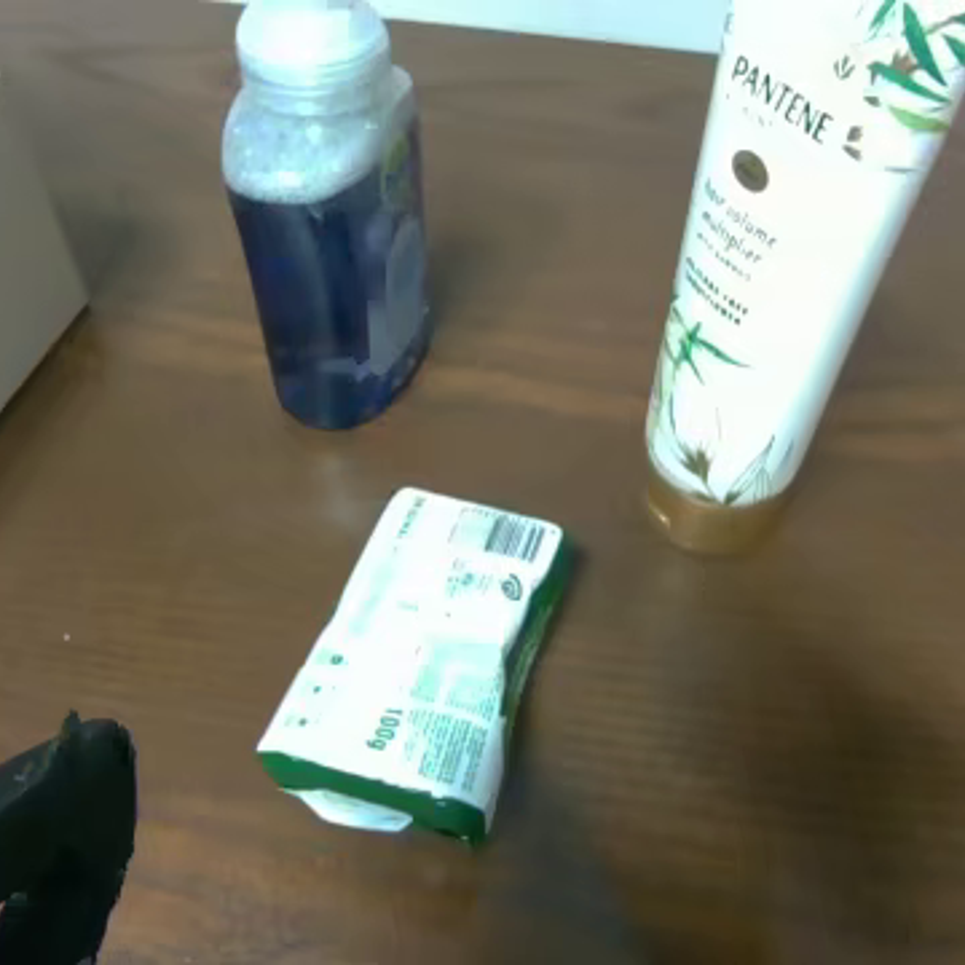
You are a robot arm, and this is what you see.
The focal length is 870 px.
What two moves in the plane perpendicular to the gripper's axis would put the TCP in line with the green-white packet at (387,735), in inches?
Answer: Left 1.5 inches, down 2.5 inches
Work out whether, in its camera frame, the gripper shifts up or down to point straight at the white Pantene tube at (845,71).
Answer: Up
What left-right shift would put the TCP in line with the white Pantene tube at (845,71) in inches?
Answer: Right 2.2 inches
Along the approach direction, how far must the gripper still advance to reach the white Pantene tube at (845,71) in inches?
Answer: Around 4.4 inches
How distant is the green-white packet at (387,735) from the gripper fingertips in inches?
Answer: Around 4.4 inches
